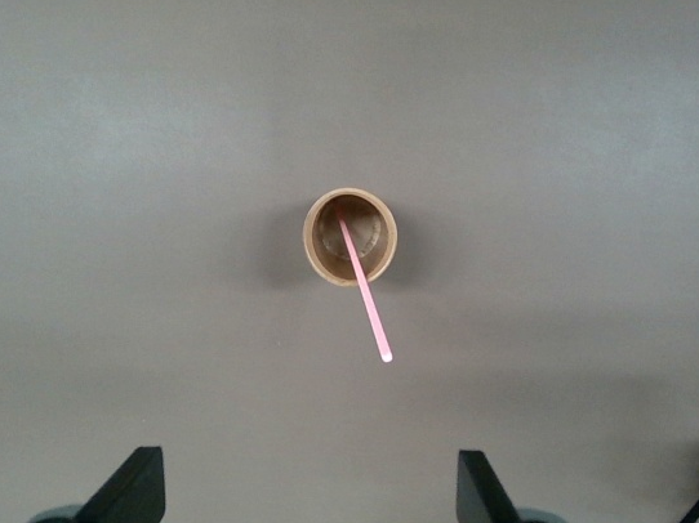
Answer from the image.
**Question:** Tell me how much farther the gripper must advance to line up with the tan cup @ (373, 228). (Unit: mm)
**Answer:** Around 377 mm to go.

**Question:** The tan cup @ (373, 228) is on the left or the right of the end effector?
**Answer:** Right, I think.

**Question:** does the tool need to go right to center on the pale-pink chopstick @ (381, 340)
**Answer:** Yes

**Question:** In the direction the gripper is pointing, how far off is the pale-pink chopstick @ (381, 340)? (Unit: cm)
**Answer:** The pale-pink chopstick @ (381, 340) is 20.0 cm ahead.

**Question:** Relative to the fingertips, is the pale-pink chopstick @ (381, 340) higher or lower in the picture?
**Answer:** The pale-pink chopstick @ (381, 340) is higher in the picture.

